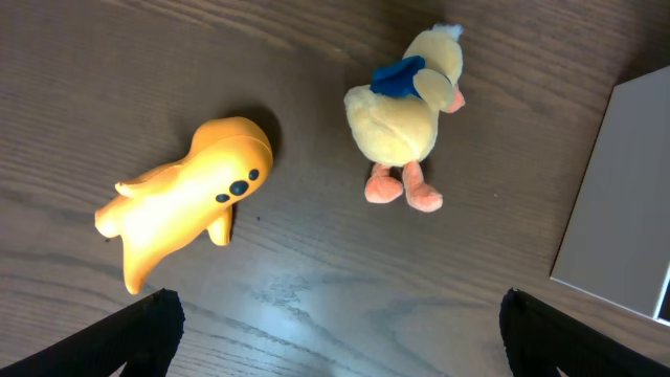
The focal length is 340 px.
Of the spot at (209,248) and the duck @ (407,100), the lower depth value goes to the duck @ (407,100).
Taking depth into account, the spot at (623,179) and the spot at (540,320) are 0.260 m apart.
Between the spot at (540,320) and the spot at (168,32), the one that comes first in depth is the spot at (540,320).
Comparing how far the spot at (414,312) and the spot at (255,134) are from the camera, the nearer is the spot at (255,134).
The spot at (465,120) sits 0.306 m from the camera.
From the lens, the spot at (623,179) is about 0.262 m away.
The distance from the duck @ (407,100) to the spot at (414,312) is 0.186 m.
